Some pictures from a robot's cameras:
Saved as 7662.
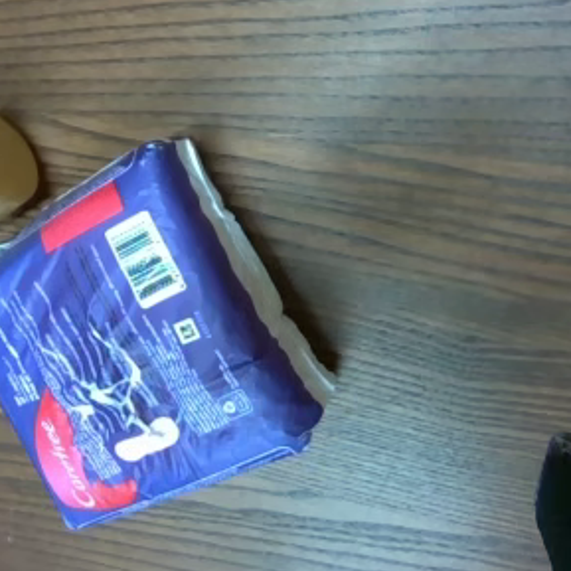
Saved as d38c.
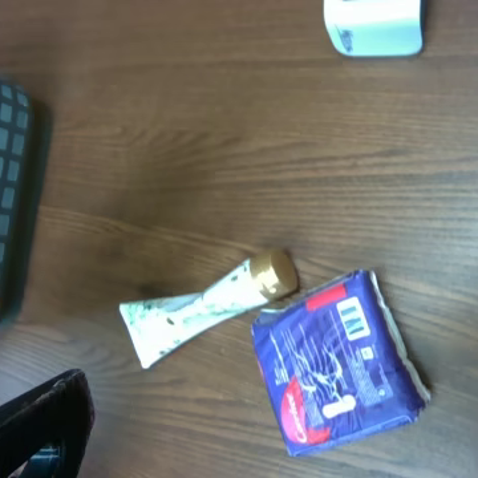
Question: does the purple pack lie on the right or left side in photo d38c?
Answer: right

